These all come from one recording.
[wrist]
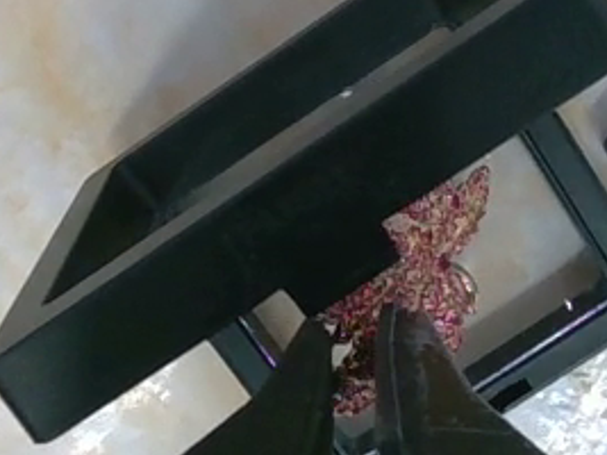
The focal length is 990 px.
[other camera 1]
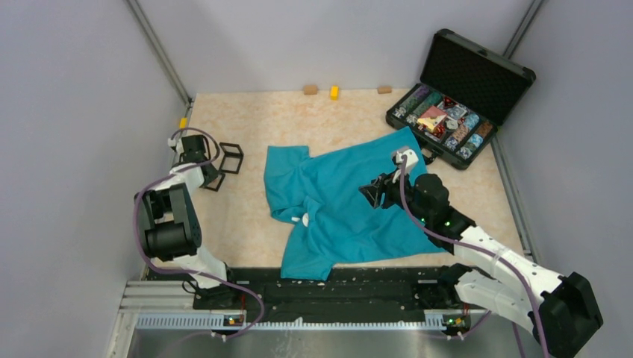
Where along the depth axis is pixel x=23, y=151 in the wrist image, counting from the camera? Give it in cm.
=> 17.0 centimetres.
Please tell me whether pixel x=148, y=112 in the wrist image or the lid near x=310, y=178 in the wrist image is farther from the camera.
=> Pixel x=148, y=112 in the wrist image.
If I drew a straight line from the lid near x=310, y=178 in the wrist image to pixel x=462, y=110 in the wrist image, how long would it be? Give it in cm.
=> 1.5 centimetres.
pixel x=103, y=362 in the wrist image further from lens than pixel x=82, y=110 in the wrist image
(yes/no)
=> No.
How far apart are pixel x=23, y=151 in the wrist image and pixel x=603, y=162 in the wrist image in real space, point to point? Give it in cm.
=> 10.0 centimetres.
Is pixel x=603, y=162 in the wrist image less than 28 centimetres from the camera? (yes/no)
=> Yes.
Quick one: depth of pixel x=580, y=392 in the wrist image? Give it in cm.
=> 18.0 centimetres.
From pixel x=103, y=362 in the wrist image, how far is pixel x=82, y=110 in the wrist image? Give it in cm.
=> 8.2 centimetres.
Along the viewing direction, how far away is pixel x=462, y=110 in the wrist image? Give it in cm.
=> 8.8 centimetres.
